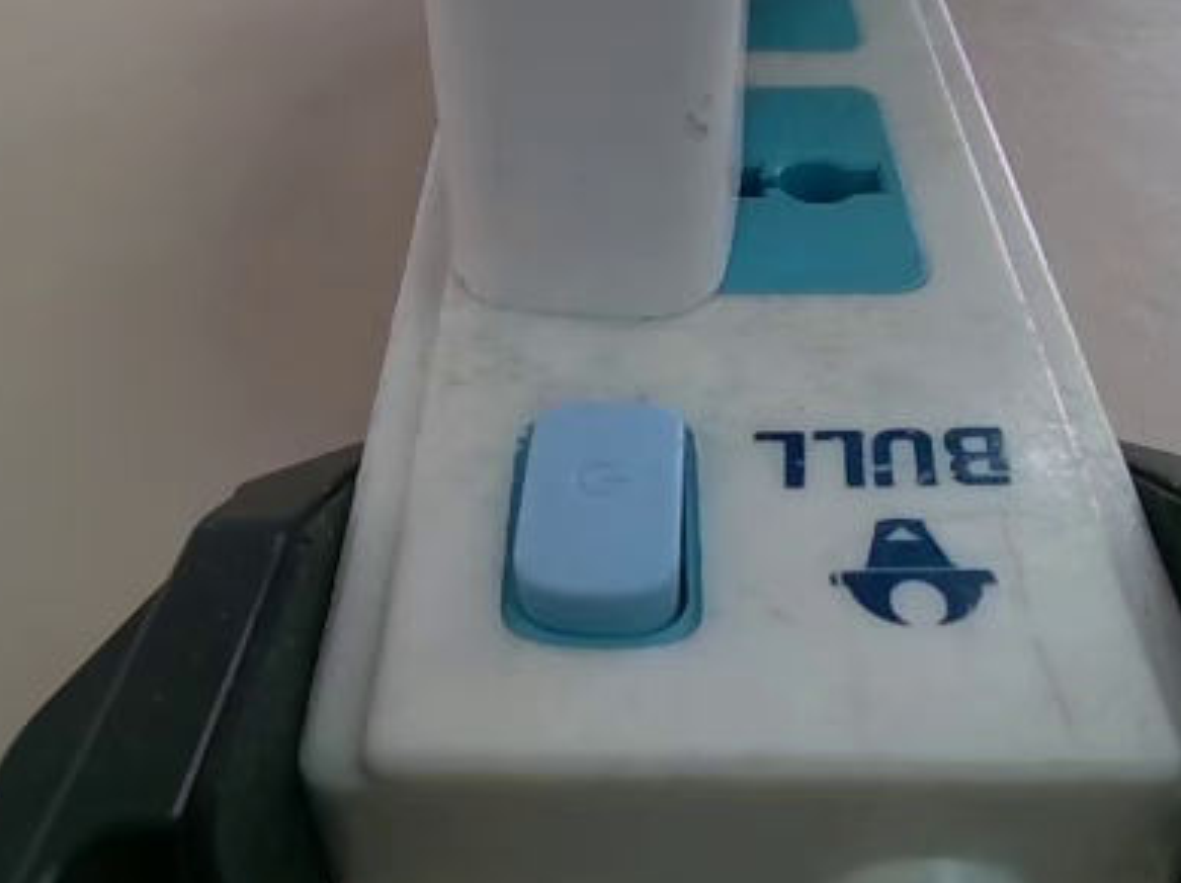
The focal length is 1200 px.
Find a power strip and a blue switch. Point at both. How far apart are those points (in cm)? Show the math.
Power strip: at (851, 571), depth ≈ 8.1 cm
Blue switch: at (602, 526), depth ≈ 8.0 cm
Offset in the image plane ≈ 1.7 cm
Depth offset = 8.1 − 8.0 = 0.1 cm
Straight-line distance = √(offset in the image plane² + depth offset²) = √(1.7² + 0.1²) = 1.7 cm
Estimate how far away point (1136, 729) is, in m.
0.072
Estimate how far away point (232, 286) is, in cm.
14.9
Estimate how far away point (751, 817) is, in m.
0.073
